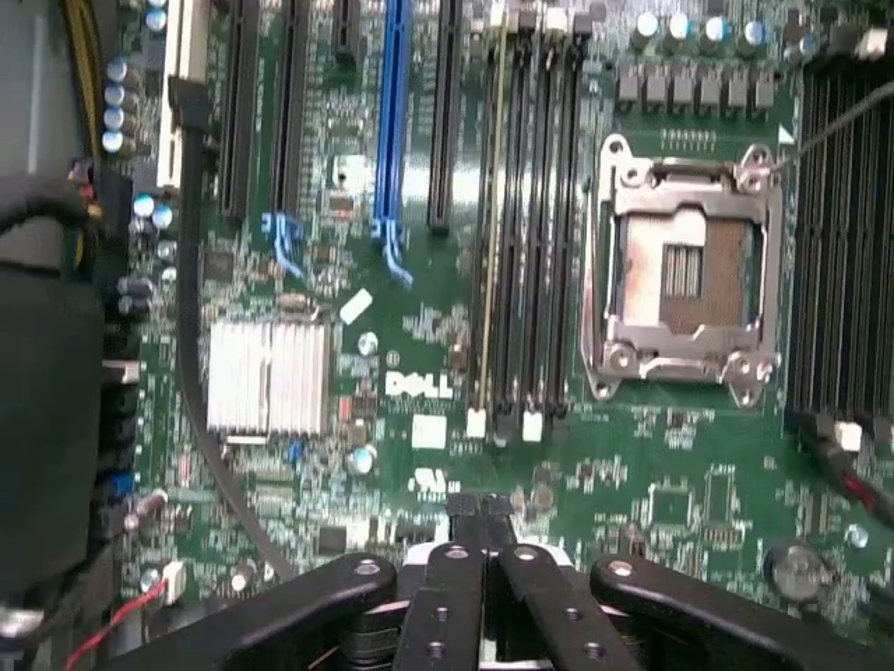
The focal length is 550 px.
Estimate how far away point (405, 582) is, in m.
0.104
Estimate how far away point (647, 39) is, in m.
0.211
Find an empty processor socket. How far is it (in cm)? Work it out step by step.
Location: (689, 267)
Opposite edges: (678, 380), (689, 158)
Size in pixels = sqrt((689 - 678)^2 + (380 - 158)^2) = 222 px
True size ≈ 8.5 cm
Distance from the camera = focal length * true size / size in pixels = 550 * 8.5 / 222 = 21.1 cm
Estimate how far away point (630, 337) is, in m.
0.210
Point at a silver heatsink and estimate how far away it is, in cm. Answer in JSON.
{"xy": [267, 373], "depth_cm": 21.0}
